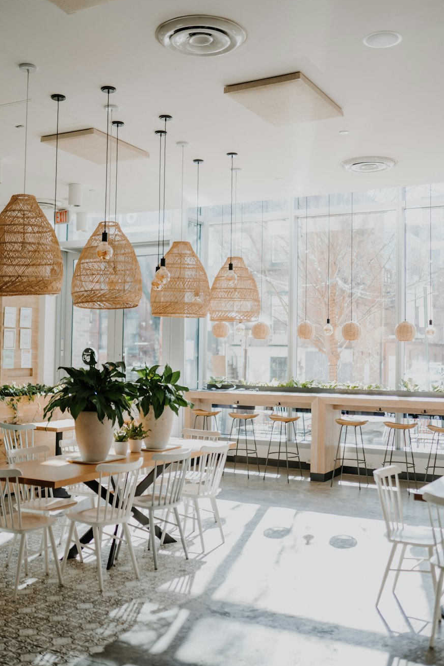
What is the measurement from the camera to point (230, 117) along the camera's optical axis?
5476mm

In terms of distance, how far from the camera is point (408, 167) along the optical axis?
694 cm

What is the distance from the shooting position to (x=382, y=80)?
4.67 m

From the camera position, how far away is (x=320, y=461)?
8612 millimetres

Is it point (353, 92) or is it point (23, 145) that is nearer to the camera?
point (353, 92)

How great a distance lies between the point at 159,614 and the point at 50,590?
35.6 inches

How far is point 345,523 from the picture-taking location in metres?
6.53

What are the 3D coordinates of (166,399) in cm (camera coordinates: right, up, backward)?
(-50, -60, -576)

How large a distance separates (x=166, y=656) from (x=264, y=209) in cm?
804

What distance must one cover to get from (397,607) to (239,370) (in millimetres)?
6317

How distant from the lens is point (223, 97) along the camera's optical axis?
5005mm

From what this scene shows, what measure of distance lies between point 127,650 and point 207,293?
328 cm

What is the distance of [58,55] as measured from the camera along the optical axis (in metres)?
4.30

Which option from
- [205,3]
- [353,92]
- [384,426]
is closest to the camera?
[205,3]

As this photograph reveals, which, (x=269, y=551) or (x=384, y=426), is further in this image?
(x=384, y=426)

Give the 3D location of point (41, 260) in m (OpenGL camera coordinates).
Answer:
(-1.27, 0.51, -4.47)

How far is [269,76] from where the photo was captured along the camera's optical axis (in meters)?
4.63

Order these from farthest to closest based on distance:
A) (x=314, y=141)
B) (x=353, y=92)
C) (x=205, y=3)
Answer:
(x=314, y=141) > (x=353, y=92) > (x=205, y=3)

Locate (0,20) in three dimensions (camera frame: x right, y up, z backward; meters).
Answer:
(-1.33, 1.88, -3.81)

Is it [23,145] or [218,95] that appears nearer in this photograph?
[218,95]

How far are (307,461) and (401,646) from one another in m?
5.89

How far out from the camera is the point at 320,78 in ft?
15.3

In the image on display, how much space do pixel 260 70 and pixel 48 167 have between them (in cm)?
335
